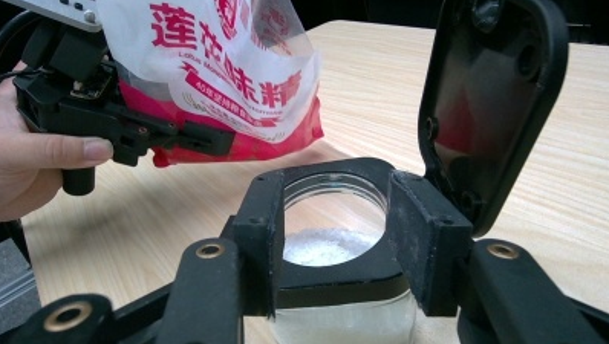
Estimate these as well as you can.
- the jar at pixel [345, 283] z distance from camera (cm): 11.9
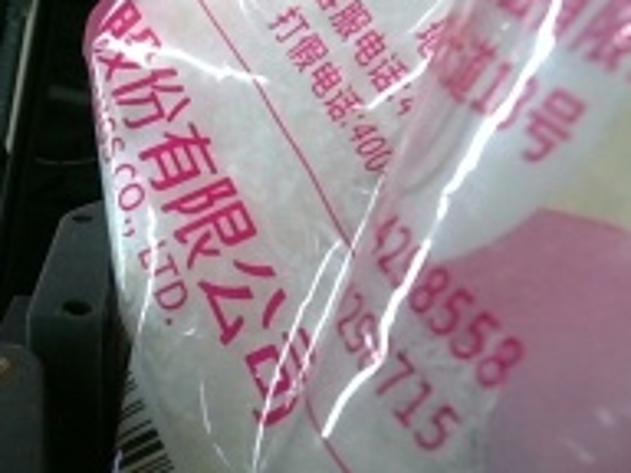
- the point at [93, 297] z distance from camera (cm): 8.8
